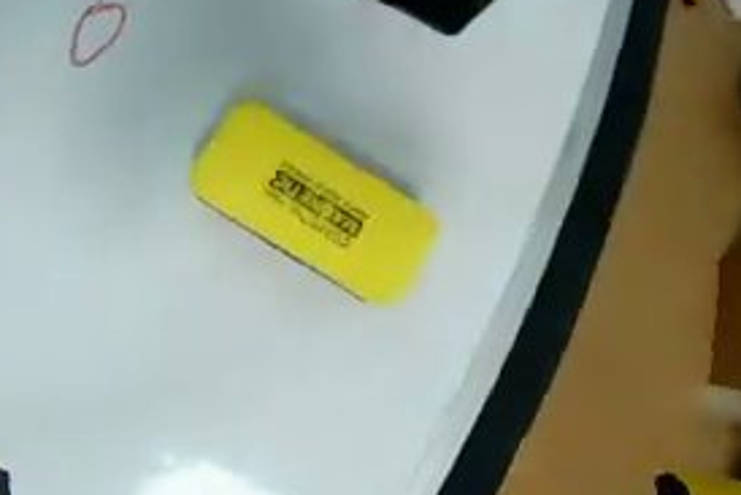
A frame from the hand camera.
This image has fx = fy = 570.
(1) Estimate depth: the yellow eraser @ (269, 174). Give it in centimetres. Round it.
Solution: 25 cm.
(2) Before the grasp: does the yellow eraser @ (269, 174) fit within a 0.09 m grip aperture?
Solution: Yes.
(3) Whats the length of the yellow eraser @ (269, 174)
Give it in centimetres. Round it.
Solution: 11 cm.
